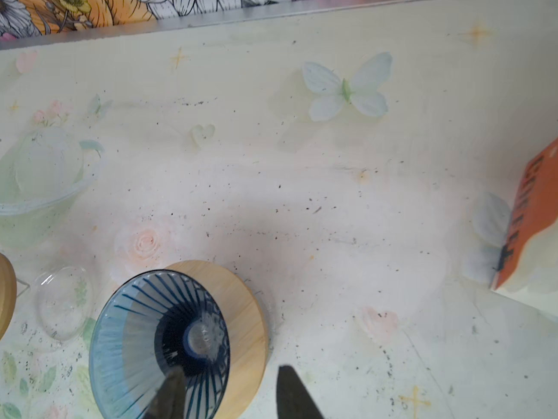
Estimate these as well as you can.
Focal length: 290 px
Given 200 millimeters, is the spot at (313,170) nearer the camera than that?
Nope

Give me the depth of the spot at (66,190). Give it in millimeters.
394 millimeters

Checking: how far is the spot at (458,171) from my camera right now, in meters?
0.334 meters

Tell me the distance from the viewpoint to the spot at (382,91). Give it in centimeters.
36.9 centimeters

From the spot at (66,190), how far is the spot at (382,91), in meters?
0.455 meters

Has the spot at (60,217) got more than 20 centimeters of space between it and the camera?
Yep

